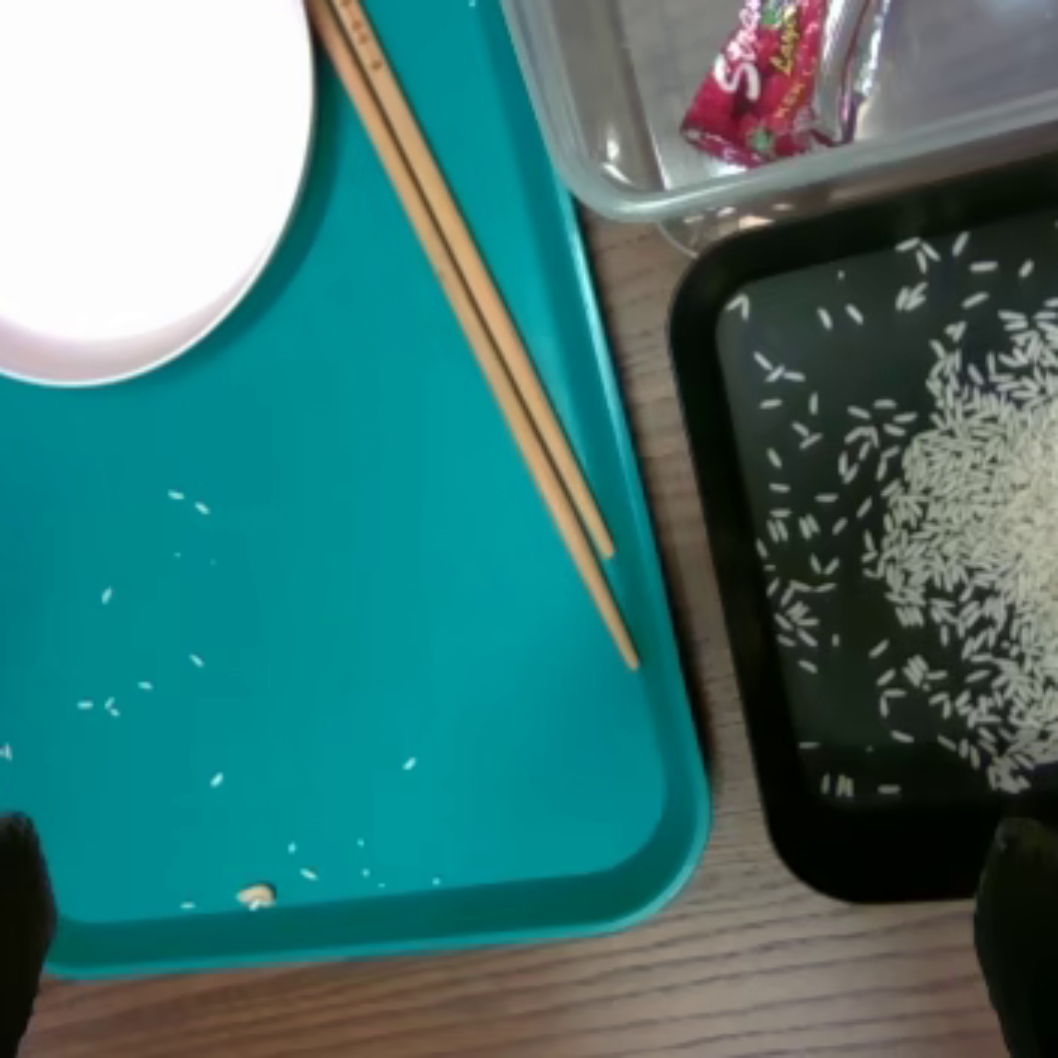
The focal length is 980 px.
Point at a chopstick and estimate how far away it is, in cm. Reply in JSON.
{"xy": [332, 34], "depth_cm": 30.4}
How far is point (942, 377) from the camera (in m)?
0.274
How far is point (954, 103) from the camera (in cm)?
25.7
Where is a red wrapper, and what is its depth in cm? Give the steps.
Location: (779, 94)
Opposite edges: (735, 31), (864, 96)
Size in the image = sqrt((864 - 735)**2 + (96 - 31)**2) = 144 px
Physical size ~ 3.9 cm
Depth = focal length * physical size / size in the image = 980 * 3.9 / 144 = 26.5 cm
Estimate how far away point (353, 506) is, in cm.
33.0
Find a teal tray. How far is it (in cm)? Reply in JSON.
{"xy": [461, 767], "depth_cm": 33.4}
